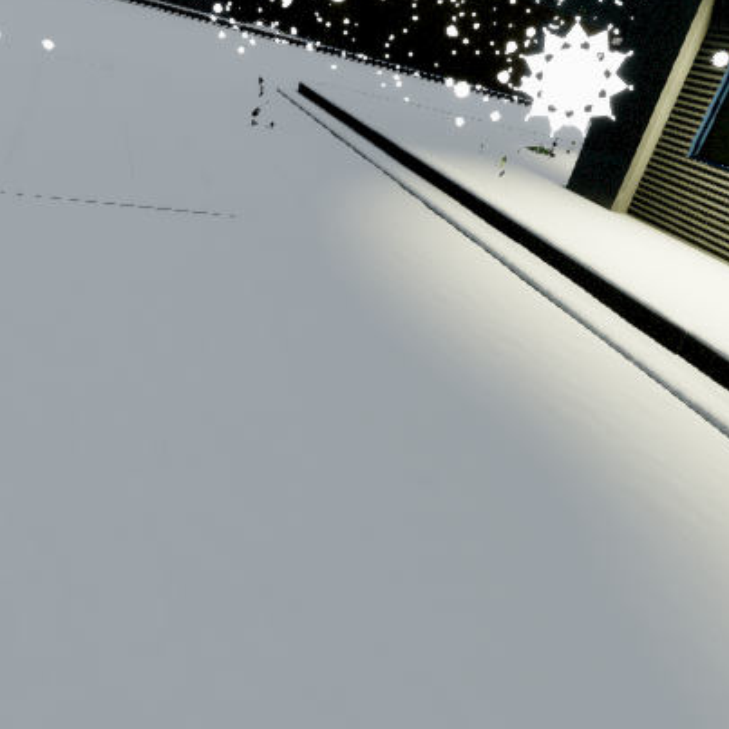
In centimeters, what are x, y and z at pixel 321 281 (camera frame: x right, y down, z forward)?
(-27, -55, 369)

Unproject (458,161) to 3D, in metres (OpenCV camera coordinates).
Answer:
(1.25, -2.70, 7.33)

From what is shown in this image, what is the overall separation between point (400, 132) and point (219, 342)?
21.7 ft

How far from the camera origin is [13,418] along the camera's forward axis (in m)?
2.08

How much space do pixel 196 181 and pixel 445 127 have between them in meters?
6.95

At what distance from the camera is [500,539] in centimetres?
215

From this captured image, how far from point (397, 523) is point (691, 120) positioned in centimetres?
645

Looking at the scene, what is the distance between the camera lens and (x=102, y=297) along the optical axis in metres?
2.89

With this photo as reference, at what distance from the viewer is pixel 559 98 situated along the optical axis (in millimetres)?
956

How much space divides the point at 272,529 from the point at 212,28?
2441cm

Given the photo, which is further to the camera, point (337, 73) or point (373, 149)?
point (337, 73)

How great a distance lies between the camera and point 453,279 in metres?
4.29

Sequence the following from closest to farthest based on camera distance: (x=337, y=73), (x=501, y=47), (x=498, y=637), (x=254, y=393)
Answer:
(x=498, y=637)
(x=254, y=393)
(x=337, y=73)
(x=501, y=47)

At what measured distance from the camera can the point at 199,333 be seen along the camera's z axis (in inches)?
111

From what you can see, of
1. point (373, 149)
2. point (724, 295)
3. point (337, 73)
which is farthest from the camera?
point (337, 73)

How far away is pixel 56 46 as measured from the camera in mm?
8867

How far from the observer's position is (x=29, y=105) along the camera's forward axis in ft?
18.1

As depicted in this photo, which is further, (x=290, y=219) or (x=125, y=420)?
(x=290, y=219)

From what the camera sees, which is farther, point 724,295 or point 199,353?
point 724,295

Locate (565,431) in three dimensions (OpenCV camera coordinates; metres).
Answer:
(1.00, 0.32, 2.89)

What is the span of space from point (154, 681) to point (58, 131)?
16.4 feet

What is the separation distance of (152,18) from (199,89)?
1238 cm

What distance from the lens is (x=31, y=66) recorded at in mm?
7119
